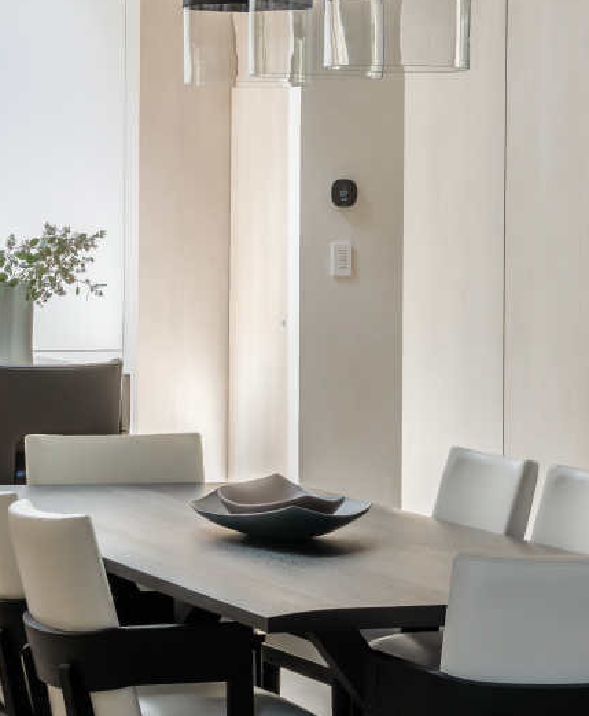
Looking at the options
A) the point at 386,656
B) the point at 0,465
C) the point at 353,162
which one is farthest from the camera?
the point at 353,162

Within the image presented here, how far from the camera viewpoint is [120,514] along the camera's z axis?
13.5ft

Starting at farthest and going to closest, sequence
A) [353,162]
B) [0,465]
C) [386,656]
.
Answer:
[353,162]
[0,465]
[386,656]

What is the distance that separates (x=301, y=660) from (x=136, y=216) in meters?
4.50

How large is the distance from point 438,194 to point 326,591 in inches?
127

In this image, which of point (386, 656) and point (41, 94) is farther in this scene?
point (41, 94)

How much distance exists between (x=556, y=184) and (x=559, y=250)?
0.21 m

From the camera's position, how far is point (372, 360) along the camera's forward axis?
23.7ft

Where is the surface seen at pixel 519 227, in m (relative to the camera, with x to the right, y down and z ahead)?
(0.74, -0.43, 5.67)

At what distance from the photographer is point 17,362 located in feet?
20.2

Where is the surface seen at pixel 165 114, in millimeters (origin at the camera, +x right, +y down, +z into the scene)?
(-613, -1154, 8130)

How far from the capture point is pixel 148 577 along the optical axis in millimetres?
3326

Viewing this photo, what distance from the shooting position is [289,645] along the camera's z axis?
4216mm

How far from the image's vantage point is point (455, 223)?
6058 mm

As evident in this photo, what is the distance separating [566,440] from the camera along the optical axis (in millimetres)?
5467

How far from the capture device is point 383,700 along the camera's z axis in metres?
2.87

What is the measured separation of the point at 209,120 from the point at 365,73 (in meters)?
4.86

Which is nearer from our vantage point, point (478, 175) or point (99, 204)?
point (478, 175)

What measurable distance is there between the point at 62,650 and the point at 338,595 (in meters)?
0.51

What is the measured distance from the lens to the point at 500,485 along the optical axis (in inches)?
165

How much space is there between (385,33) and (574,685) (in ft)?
4.36

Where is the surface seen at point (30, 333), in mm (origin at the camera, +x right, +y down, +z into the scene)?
(-938, -88, 6097)

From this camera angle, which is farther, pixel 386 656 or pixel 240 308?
pixel 240 308
